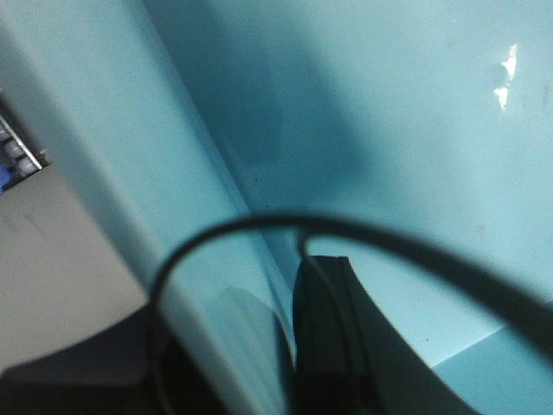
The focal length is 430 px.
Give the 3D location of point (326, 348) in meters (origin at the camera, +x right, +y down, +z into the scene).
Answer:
(0.010, 0.027, 0.073)

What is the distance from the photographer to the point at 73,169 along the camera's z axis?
5.6 cm

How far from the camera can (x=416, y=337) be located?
18.2 centimetres

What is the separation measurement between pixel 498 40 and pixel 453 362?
13.3cm

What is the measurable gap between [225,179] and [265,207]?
2.2 cm

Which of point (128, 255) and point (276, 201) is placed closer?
point (128, 255)

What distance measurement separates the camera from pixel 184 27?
0.428ft

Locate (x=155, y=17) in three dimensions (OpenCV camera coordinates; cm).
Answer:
(-3.3, -5.1, 12.9)

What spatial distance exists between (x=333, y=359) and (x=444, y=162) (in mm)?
116

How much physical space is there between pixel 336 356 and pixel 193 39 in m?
0.102

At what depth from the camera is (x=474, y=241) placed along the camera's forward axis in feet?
0.539

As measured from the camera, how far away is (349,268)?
103 millimetres

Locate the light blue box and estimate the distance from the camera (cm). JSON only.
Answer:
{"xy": [388, 130], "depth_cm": 15.8}

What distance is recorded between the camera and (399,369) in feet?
0.223

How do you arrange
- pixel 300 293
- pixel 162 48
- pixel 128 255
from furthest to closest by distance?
pixel 162 48
pixel 300 293
pixel 128 255

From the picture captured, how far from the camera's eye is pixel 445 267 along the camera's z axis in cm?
17.8

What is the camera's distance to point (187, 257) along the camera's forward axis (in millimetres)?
68

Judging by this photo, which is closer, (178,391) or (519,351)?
(178,391)
